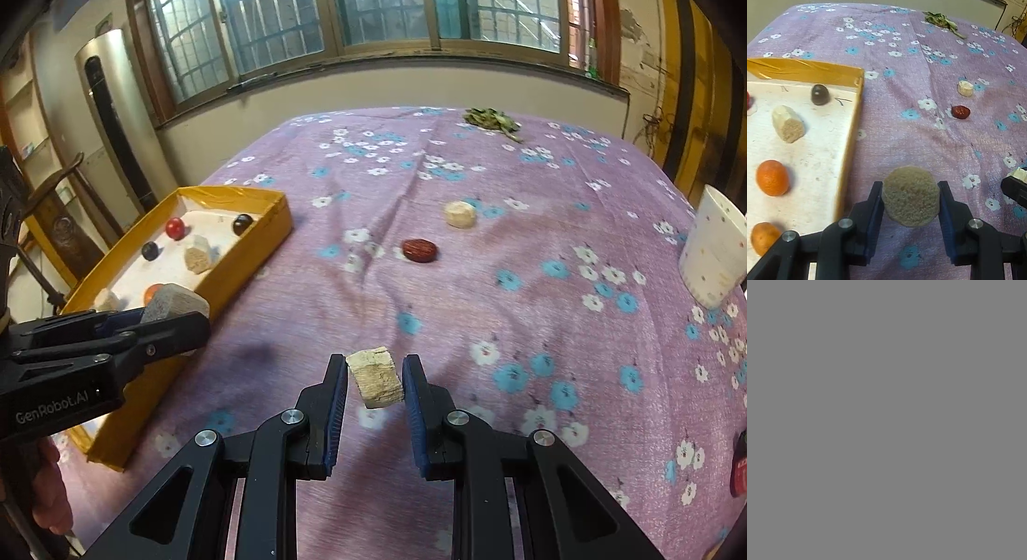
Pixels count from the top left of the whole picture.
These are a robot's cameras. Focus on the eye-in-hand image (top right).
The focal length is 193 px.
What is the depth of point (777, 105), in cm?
21.1
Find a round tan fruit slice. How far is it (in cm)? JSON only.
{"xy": [911, 197], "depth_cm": 9.8}
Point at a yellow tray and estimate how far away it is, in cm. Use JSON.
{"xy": [797, 68], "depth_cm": 22.2}
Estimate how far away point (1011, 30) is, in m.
1.242
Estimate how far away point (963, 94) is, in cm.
30.9
